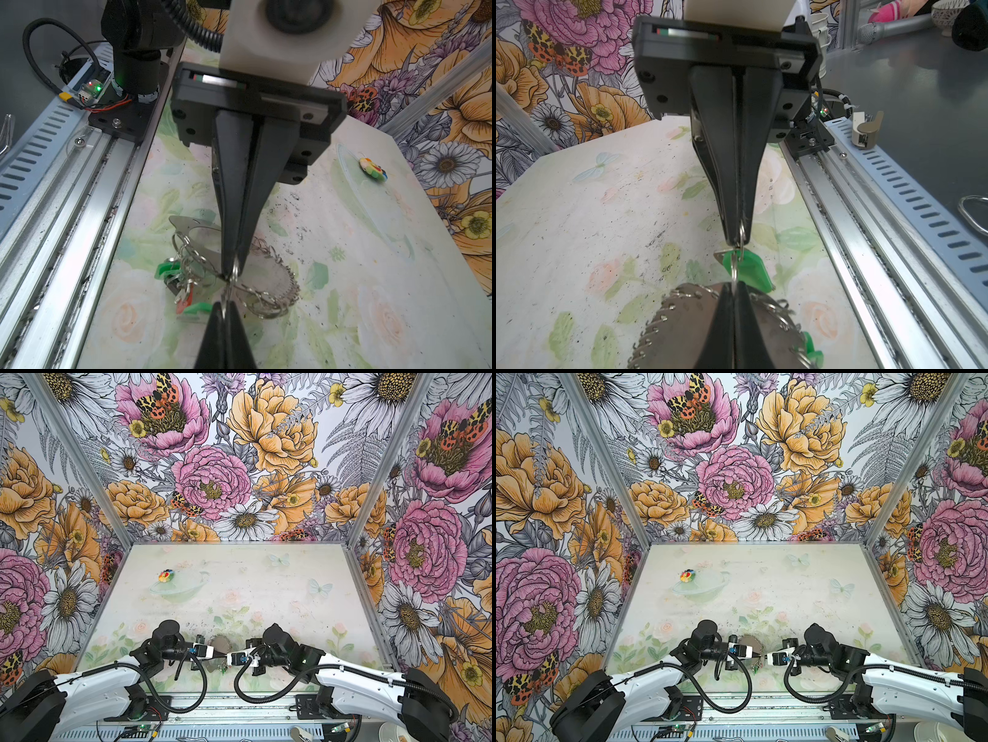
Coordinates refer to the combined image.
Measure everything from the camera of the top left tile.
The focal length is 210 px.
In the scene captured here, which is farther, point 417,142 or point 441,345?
point 417,142

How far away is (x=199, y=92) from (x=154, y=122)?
9.25 inches

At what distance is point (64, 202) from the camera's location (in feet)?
0.645

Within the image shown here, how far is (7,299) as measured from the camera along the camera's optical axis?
141 millimetres

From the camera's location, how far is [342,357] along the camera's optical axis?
0.249m

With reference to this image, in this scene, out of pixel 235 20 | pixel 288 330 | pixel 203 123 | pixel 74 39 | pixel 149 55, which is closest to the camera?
pixel 235 20

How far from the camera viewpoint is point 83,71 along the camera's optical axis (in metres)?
0.300

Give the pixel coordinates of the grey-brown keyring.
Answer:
[274, 276]

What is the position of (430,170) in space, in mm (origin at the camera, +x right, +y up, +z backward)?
(537, 37, -675)

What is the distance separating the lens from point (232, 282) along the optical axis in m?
0.102

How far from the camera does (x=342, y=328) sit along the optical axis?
27.1 centimetres

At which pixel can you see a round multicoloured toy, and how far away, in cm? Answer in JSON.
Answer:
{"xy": [372, 167], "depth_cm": 51.6}

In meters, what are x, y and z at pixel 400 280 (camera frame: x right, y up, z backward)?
(0.261, -0.154, -0.376)

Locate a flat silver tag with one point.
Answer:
[190,224]

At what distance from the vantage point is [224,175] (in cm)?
10.7

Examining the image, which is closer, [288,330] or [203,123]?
[203,123]

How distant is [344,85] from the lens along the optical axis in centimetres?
67.6

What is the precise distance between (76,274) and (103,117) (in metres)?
0.189

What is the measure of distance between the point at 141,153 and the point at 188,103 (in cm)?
19.5

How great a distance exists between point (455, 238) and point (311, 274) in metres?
0.524
